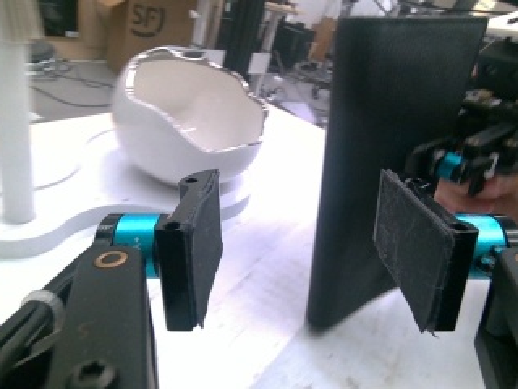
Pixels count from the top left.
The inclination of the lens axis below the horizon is 30 degrees.
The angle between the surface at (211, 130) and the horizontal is 68 degrees.
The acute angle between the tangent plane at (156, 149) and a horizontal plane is 78 degrees.
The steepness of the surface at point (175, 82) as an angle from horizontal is 79 degrees.
